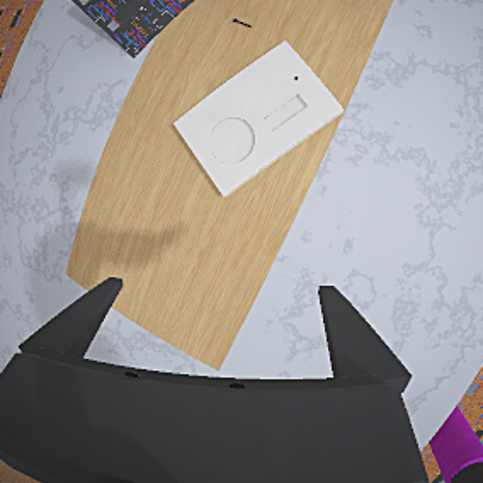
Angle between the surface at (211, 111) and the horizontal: 1°
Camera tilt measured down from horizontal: 75°
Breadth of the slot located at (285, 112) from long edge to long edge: 1.8cm
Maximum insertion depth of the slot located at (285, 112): 0.6cm
